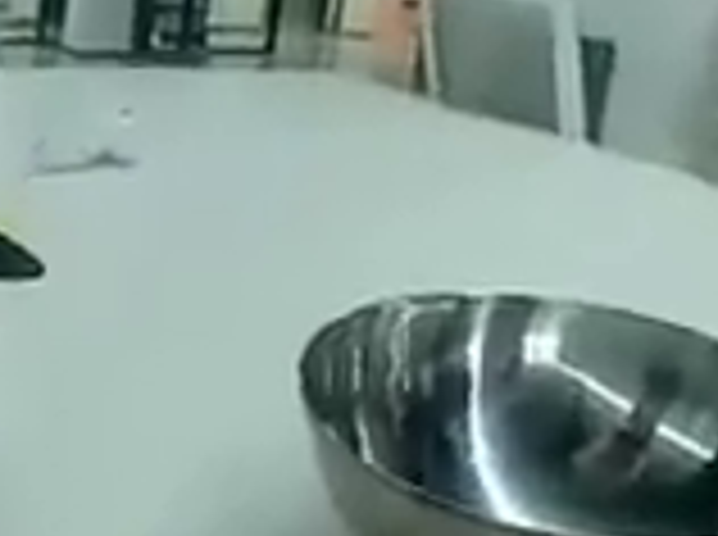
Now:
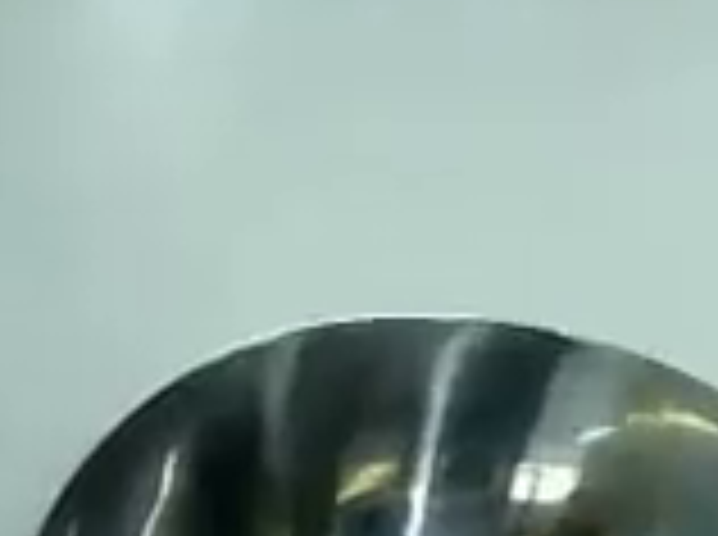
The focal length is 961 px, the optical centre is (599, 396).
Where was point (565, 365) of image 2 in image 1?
[528, 309]
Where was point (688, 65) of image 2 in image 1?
[488, 192]
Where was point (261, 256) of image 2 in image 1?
[254, 345]
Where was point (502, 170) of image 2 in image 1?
[389, 277]
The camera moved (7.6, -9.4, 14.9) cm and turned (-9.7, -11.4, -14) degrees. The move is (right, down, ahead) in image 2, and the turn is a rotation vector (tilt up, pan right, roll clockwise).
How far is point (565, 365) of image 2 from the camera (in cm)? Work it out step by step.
Same point in image 1: (528, 309)
Lens distortion: small
With the camera's turn undone = (528, 309) rotated by (9.7, 11.4, 14) degrees = (764, 149)
Parallax in y = 149 - 365 = -216 px
Pixels from centre = 149 - 396 = -247 px
Depth = (focal length * move down - pixels from centre * move ahead) / parallax = (961 * (-9.4) - (-247) * 14.9) / (-216) = (-9033.4 - (-3680.3)) / (-216) = -5353.1 / (-216) = 24.8 cm
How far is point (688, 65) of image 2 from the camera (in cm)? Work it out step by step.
Same point in image 1: (488, 192)
Lens distortion: too large to triangulate
Depth ≈ 82.8 cm
